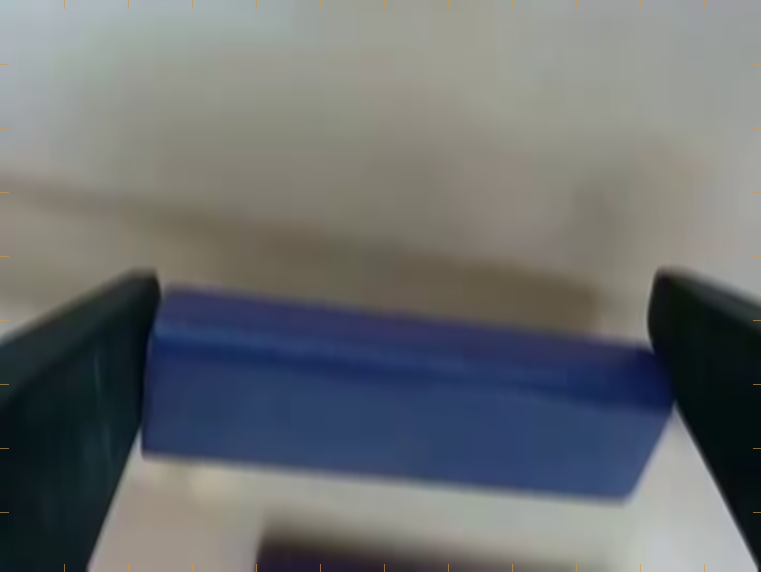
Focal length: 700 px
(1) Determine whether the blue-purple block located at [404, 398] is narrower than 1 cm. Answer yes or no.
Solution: no
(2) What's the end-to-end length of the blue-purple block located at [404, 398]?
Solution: Around 7.4 cm, longest side.
